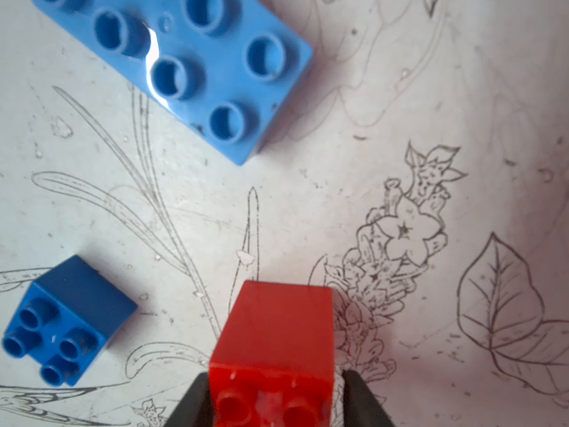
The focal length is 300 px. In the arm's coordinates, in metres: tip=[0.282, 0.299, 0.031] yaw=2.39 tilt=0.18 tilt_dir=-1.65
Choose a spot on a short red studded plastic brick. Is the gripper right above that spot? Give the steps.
Short red studded plastic brick: pixel (273, 365)
Going straight down, the gripper lands at: (278, 391)
Error right in the image ≈ -0.001 m
Error up in the image ≈ 0.020 m
Image right, in the arm's axes = (cos(yaw), sin(yaw)) = (cos(2.39), sin(2.39)) = (-0.731, 0.683)
Image up, in the arm's axes = (-sin(yaw), cos(yaw)) = (-0.683, -0.731)
Move = error right · image right + error up · image up = -0.001 · (-0.731, 0.683) + 0.020 · (-0.683, -0.731) = (-0.013, -0.015) m
New position = tip + move = (0.282, 0.299) + (-0.013, -0.015) = (0.269, 0.284) m
Distance to move = √((-0.013)² + (-0.015)²) = 0.01985 m
Lined up (within 0.02 m)? 0.01985 < 0.02, so yes
